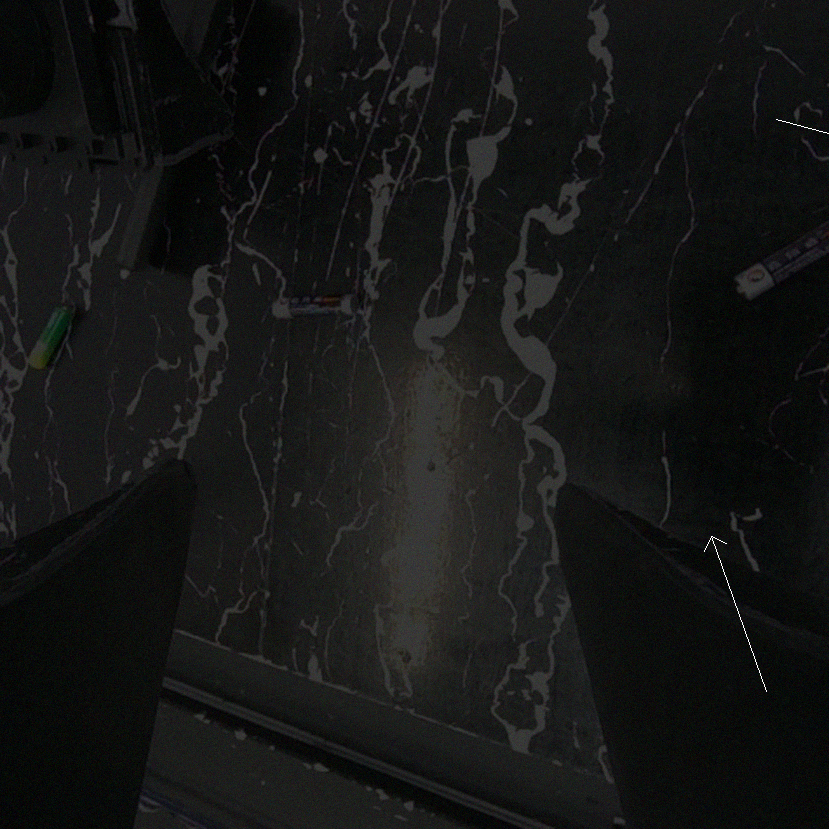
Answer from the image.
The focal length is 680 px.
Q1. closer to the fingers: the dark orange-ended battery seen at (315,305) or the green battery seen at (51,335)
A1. dark orange-ended battery

